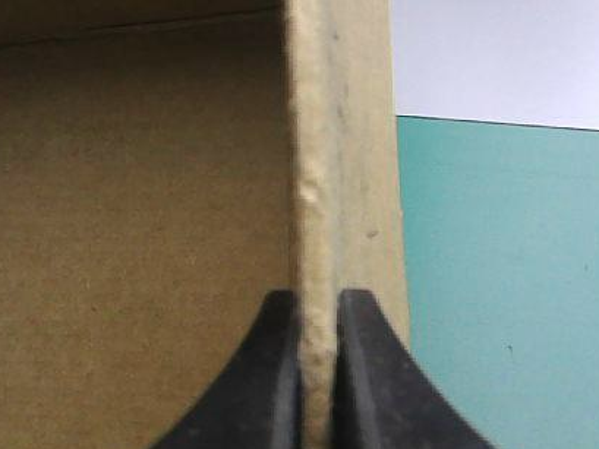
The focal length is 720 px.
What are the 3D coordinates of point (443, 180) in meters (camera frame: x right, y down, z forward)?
(0.125, -0.038, 0.628)

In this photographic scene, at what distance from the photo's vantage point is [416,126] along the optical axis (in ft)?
2.214

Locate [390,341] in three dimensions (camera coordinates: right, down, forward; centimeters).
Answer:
(1.2, 1.6, 10.1)

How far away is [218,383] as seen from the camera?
9.0 cm

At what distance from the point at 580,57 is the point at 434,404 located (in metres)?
1.991

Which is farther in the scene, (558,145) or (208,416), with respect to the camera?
(558,145)

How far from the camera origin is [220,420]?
3.23 inches

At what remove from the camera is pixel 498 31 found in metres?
2.016

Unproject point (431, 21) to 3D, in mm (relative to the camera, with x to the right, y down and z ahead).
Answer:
(394, -607, 2108)

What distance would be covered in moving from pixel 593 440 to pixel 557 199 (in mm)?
197

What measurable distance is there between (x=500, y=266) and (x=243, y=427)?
0.510 m

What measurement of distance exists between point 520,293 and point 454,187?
0.115 meters

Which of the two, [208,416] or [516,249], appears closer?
[208,416]

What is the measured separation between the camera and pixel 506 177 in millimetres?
616

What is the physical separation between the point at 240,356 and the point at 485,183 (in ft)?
1.798

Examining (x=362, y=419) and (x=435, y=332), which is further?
(x=435, y=332)

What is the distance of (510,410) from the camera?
0.497 m

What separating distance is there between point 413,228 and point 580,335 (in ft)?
0.500

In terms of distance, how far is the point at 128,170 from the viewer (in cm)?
25.4

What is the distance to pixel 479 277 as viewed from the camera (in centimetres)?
56.3

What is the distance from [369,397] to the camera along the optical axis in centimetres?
8.8
